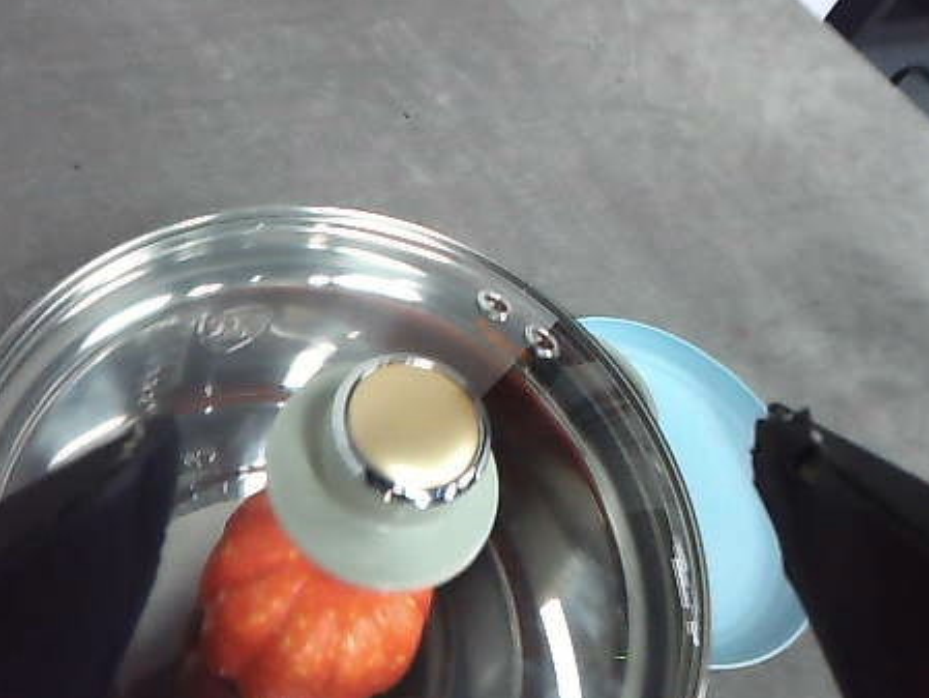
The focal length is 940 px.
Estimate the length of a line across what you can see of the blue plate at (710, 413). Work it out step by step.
True size ≈ 18.3 cm
Edge pixels: (659, 330), (780, 649)
Apparent size = √((780 − 659)² + (649 − 330)²) = 341 px
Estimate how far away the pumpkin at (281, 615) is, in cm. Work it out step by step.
True size ≈ 7.1 cm
Edge pixels: (206, 572), (395, 682)
Apparent size = √((395 − 206)² + (682 − 572)²) = 219 px
Depth = focal length × true size / apparent size = 940 × 7.1 / 219 = 30.5 cm
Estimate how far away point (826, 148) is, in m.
0.836
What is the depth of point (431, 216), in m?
0.592
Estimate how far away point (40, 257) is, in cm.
46.7
